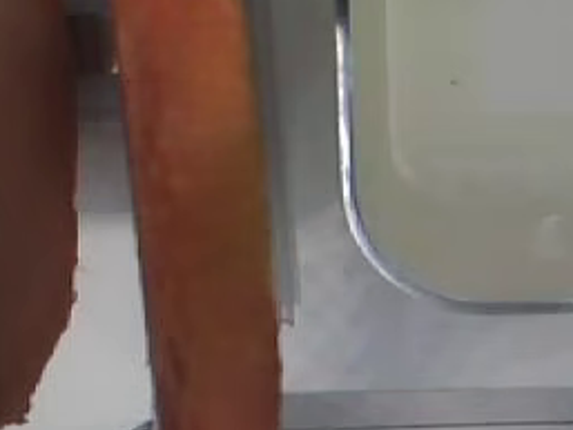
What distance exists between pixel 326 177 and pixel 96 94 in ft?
0.170

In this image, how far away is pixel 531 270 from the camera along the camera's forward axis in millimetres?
225

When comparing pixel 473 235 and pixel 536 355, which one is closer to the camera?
pixel 473 235

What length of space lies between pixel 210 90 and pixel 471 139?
4.39 inches

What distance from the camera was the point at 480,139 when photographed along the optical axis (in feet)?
0.758

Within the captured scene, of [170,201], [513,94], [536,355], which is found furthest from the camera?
[536,355]

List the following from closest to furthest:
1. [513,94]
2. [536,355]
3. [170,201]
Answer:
[170,201], [513,94], [536,355]

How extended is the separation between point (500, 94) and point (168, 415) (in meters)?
0.113

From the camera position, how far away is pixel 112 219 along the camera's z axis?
0.797 ft

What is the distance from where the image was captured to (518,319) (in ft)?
0.818

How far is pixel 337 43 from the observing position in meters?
0.221

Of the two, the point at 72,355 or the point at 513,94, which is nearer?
the point at 513,94

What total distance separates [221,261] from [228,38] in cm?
2.7

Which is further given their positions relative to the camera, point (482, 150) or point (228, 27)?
point (482, 150)

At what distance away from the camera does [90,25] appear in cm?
21.6

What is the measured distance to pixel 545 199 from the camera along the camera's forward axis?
9.31 inches

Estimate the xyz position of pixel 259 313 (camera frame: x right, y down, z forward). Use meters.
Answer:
(-0.003, 0.012, 0.136)

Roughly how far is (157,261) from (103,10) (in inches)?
3.90

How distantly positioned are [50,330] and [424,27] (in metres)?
0.095

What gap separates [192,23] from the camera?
0.133 m

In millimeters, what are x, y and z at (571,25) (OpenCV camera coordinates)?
(58, -38, 219)

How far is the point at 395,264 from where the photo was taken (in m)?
0.224

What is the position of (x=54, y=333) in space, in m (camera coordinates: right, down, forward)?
(-0.040, 0.020, 0.193)
